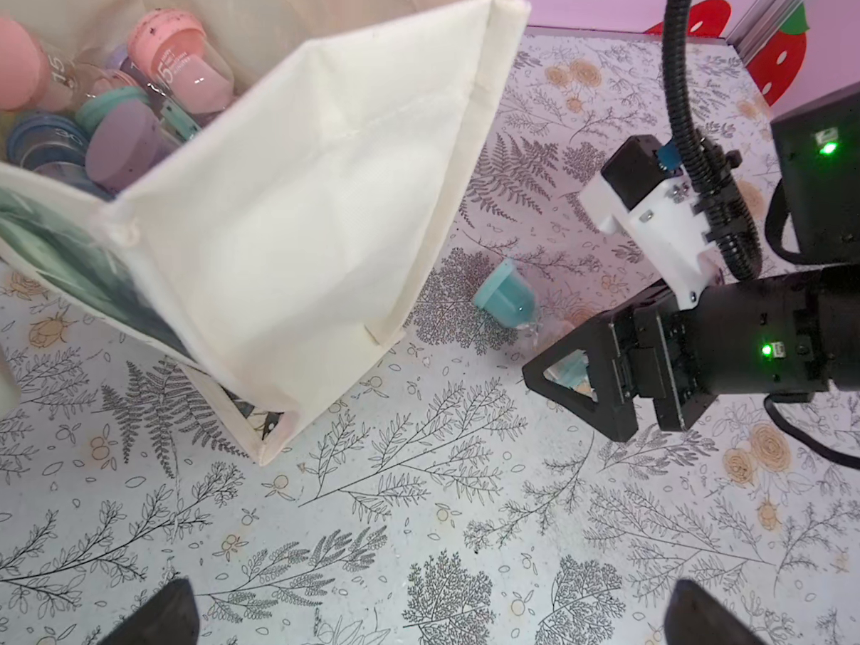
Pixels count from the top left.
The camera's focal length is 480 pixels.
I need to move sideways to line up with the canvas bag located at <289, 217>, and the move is 4 cm to the left.
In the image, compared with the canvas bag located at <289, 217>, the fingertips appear lower.
